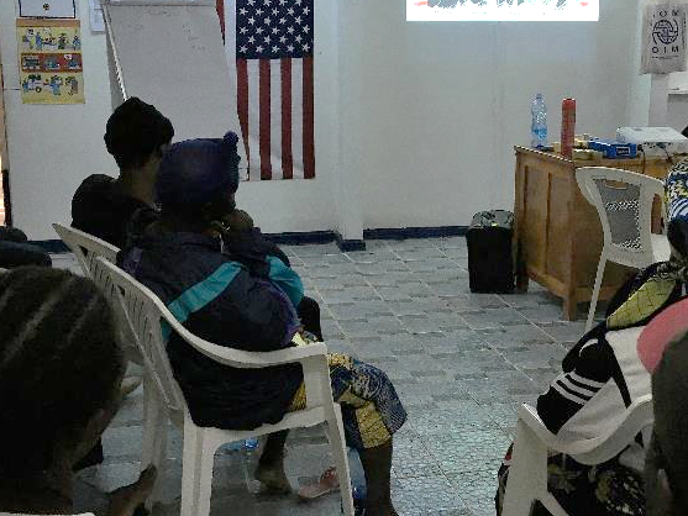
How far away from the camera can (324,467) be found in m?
3.00

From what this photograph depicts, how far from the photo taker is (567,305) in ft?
14.8

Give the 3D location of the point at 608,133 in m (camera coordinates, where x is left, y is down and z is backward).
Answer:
(-1.89, -0.89, -6.50)

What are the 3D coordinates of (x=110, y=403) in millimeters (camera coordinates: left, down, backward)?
(255, 159, -1026)

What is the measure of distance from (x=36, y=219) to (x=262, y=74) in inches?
67.3

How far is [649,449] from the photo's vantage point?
0.68m

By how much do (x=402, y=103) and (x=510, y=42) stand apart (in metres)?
0.86

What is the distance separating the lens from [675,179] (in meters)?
2.03

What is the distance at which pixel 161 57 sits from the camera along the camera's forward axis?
14.1ft

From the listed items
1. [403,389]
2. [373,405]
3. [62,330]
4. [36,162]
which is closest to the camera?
[62,330]

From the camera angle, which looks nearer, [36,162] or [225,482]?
[225,482]

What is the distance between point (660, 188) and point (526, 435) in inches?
95.4

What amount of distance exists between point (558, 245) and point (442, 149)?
1883 millimetres

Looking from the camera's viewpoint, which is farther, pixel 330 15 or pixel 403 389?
pixel 330 15

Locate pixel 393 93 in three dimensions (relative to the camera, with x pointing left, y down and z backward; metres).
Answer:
(-0.34, -1.11, -6.19)

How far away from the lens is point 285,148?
6132 mm

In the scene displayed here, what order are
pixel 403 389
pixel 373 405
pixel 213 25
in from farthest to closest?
1. pixel 213 25
2. pixel 403 389
3. pixel 373 405

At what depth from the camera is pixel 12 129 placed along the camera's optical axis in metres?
5.75

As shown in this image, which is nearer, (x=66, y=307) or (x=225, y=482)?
(x=66, y=307)

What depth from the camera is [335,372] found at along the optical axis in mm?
2430

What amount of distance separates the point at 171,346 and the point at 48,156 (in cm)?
399

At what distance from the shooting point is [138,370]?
3.29m

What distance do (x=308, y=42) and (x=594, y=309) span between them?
269 centimetres
